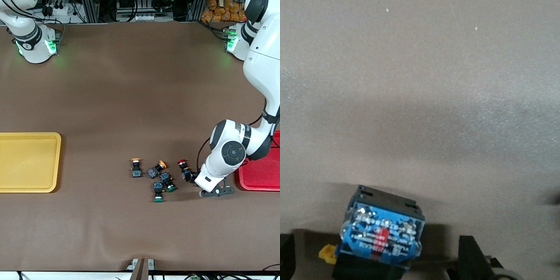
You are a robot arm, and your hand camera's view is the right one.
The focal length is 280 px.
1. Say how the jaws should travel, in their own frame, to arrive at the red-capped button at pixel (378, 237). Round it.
0 cm to the right, 3 cm up and 4 cm back
